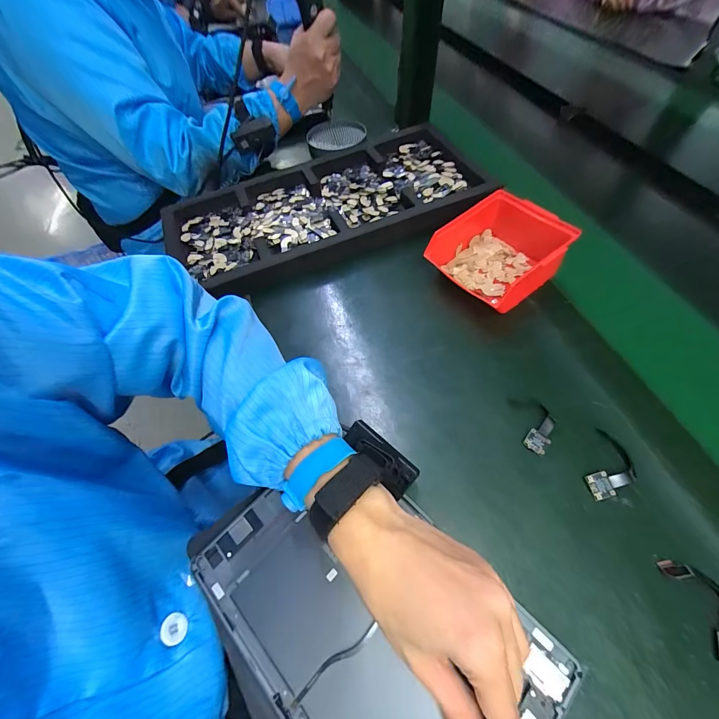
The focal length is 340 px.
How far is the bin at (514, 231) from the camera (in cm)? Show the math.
Opposite edges: (456, 217), (550, 279)
Physical size ~ 14.2 cm
Size in pixels = sqrt((550 - 456)**2 + (279 - 217)**2) = 113 px
Distance = focal length * physical size / size in pixels = 340 * 14.2 / 113 = 42.7 cm
